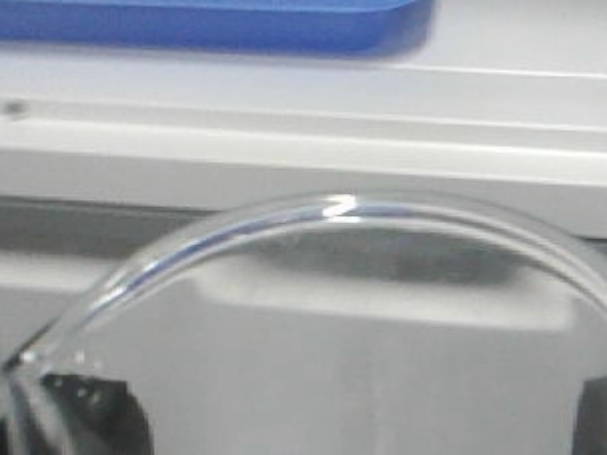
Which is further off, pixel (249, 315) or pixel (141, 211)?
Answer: pixel (141, 211)
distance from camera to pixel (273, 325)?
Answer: about 12.4 cm
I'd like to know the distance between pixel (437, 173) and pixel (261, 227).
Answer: about 27.1 cm
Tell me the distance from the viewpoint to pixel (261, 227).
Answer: about 12.0 cm
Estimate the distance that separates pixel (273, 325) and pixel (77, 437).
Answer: about 3.1 cm
